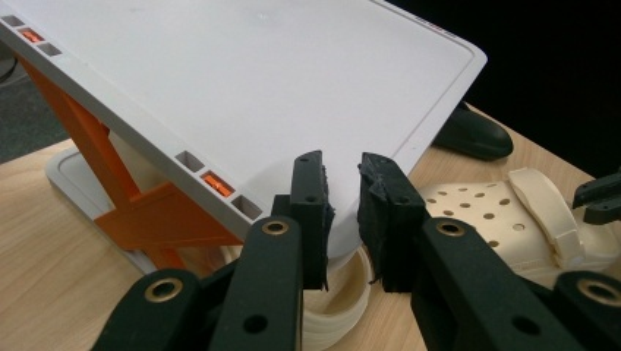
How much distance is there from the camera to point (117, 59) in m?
0.14

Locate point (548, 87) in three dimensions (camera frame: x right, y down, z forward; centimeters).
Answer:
(49.1, -18.4, 65.1)

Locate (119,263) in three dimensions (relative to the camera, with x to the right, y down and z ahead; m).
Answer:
(-0.149, 0.069, 0.245)

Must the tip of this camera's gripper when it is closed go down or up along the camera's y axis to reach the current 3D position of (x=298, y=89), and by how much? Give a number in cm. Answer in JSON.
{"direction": "up", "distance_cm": 4.4}

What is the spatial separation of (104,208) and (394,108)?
242 millimetres

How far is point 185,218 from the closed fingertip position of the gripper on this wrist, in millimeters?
64

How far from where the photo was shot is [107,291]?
231mm

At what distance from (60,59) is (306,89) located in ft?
0.34

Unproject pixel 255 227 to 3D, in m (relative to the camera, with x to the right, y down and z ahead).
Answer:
(-0.012, 0.011, 0.070)

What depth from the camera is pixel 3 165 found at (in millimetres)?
275

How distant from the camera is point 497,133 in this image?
0.46 meters

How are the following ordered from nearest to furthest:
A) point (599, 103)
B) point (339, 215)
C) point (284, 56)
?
point (339, 215)
point (284, 56)
point (599, 103)

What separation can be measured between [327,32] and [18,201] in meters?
0.28

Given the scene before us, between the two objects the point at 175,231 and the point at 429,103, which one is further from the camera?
the point at 429,103

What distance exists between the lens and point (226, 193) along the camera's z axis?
0.10 m

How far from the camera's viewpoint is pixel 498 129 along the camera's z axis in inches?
18.45

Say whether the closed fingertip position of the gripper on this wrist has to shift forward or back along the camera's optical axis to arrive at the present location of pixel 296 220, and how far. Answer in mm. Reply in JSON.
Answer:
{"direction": "back", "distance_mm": 36}

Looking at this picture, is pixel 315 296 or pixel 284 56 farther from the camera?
pixel 315 296

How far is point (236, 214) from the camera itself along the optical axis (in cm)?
9.8

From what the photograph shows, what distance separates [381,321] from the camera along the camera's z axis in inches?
10.43

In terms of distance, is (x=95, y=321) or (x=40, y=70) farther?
(x=95, y=321)

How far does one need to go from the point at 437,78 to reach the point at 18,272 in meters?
0.32

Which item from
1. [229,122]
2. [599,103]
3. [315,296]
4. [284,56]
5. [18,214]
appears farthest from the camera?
[599,103]

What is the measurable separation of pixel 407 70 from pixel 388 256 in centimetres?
15.3

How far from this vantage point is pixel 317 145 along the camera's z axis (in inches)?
4.94

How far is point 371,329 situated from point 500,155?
326mm

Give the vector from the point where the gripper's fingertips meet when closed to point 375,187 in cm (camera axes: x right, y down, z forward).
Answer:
(0.7, 0.1, -2.8)
